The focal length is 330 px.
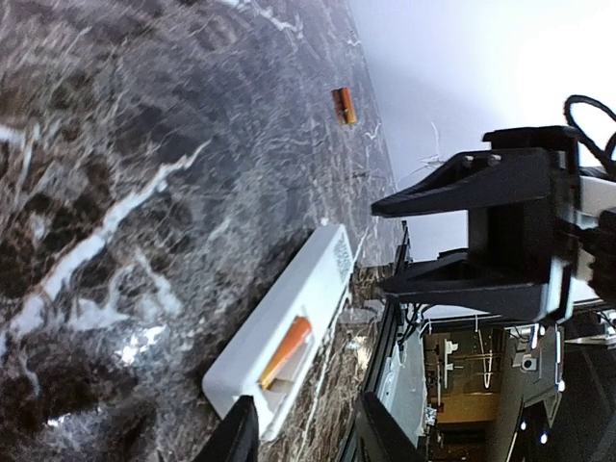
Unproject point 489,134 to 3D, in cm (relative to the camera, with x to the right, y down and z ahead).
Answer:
(11.3, -5.9, 16.9)

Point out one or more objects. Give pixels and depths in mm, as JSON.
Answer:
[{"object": "battery", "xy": [286, 351], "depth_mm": 132}]

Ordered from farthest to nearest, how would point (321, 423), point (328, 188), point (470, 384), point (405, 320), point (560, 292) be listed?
point (470, 384) → point (405, 320) → point (328, 188) → point (321, 423) → point (560, 292)

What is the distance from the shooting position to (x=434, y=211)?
128mm

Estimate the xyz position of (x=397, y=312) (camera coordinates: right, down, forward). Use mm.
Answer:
(152, 124, 488)

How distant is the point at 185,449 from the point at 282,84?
0.216 metres

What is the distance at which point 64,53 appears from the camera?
0.072m

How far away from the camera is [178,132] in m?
0.119

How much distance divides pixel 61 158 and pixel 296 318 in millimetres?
114

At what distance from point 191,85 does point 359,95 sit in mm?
386

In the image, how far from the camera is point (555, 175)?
119 mm

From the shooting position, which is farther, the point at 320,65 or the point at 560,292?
the point at 320,65

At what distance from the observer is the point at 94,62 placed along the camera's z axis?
0.082 meters

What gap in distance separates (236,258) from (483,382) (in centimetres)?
482.6

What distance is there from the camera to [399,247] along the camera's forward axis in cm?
60.6

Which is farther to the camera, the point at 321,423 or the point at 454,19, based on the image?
the point at 454,19

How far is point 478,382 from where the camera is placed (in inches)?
147.02

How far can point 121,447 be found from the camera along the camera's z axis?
0.246ft
